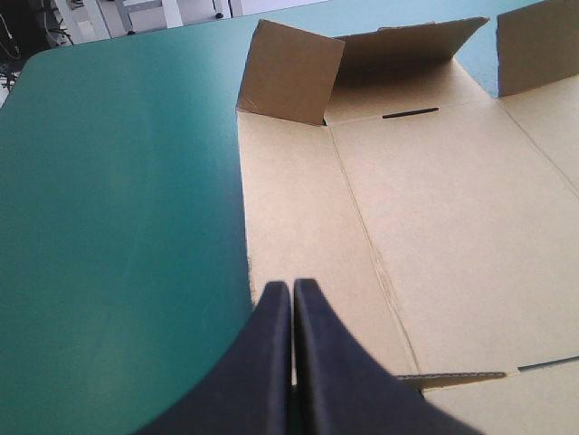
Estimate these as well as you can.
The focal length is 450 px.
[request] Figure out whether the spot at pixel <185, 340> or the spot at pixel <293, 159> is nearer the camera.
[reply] Going with the spot at pixel <185, 340>.
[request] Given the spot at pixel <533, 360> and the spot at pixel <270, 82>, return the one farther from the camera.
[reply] The spot at pixel <270, 82> is farther.
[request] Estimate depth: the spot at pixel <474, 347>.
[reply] Its depth is about 0.280m.
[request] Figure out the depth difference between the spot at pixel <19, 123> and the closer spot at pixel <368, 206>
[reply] Estimated 0.130m.
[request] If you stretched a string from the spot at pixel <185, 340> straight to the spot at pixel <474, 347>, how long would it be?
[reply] About 0.183m.
